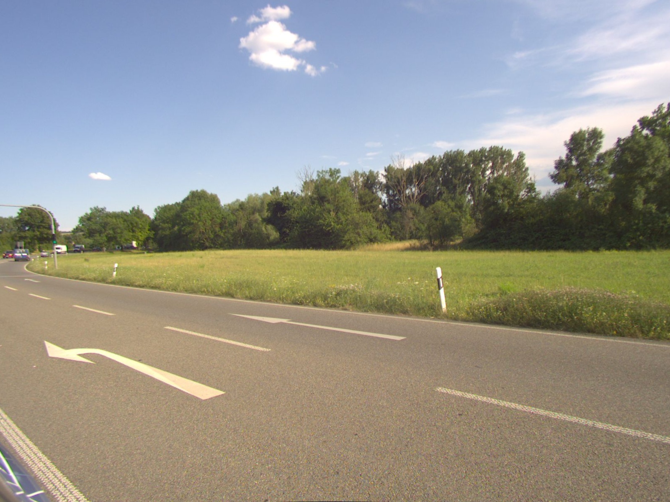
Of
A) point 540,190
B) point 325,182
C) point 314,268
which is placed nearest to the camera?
point 314,268

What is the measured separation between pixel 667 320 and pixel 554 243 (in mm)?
35339

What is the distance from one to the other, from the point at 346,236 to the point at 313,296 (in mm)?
51639

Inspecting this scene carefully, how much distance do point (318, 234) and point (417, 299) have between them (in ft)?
195

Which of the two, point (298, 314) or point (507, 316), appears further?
point (298, 314)

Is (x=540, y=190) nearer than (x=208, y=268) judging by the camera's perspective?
No

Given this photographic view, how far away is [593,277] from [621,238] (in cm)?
2671

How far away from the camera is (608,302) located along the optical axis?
23.6ft

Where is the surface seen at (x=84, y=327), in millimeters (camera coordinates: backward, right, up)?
(-8563, -5157, -1539)

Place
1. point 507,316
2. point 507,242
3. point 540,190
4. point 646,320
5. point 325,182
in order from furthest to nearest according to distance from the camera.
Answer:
point 325,182 → point 507,242 → point 540,190 → point 507,316 → point 646,320

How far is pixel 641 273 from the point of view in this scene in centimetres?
1394

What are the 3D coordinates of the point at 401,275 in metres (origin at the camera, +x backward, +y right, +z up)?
(-17.09, 2.70, -0.99)

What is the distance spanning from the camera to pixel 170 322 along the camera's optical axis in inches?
353

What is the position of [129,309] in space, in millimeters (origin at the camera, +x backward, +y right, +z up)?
(-11345, -5609, -1559)

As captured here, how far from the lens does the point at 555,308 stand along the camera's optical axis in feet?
25.3

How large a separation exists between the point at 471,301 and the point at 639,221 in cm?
3239

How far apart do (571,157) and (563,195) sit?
26.9 ft

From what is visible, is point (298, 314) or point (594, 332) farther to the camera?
point (298, 314)

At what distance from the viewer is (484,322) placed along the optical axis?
826 centimetres

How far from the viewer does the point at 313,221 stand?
71.6 meters

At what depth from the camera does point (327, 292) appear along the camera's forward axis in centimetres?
1196

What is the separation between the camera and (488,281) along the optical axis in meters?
14.1

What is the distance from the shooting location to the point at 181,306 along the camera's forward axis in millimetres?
11882
